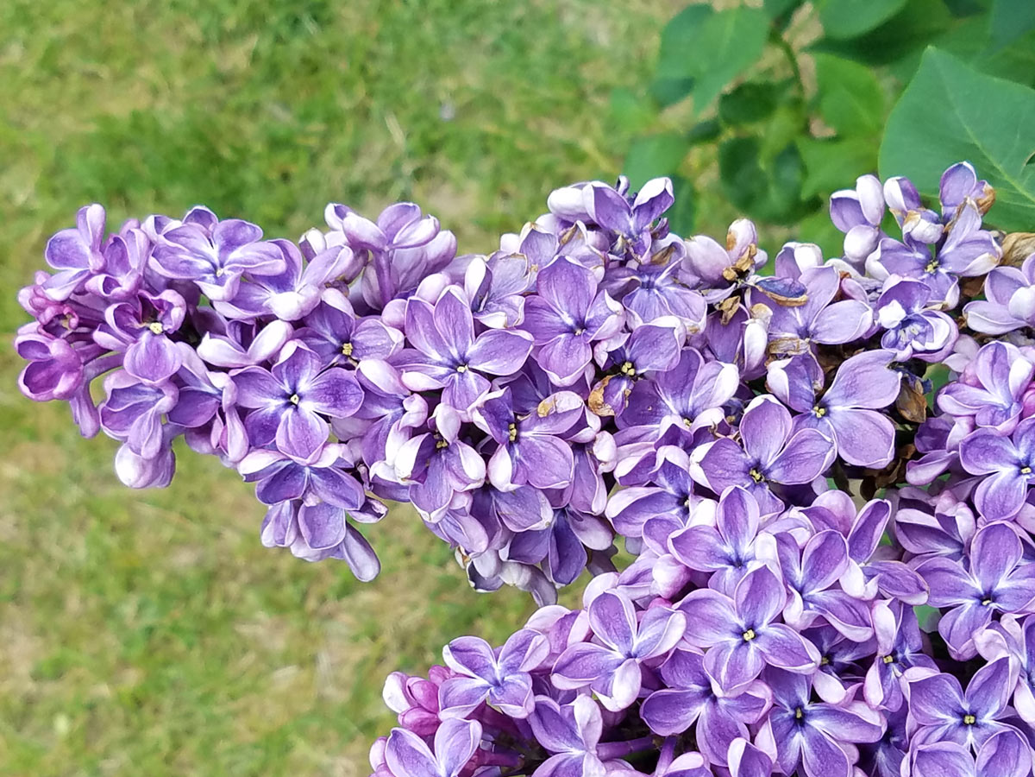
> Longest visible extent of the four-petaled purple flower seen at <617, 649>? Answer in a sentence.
The true length of the four-petaled purple flower seen at <617, 649>, not its pixel size, is 20 mm.
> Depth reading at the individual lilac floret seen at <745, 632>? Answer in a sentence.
The individual lilac floret seen at <745, 632> lies at roughly 204 mm from the camera.
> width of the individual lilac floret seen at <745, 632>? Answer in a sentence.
The real-world width of the individual lilac floret seen at <745, 632> is close to 22 mm.
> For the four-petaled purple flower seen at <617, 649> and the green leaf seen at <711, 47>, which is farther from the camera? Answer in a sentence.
Between the green leaf seen at <711, 47> and the four-petaled purple flower seen at <617, 649>, the one that lies farther from the camera is the green leaf.
